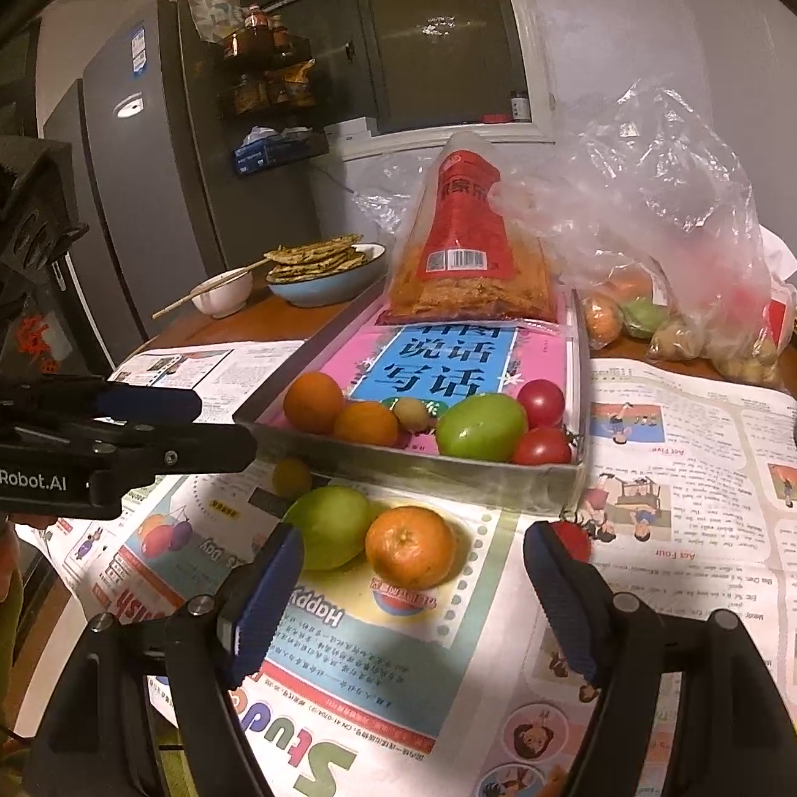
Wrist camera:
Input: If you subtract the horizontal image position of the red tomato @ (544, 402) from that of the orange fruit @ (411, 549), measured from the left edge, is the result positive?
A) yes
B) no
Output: B
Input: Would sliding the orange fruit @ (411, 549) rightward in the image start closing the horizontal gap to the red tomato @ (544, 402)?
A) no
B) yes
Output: B
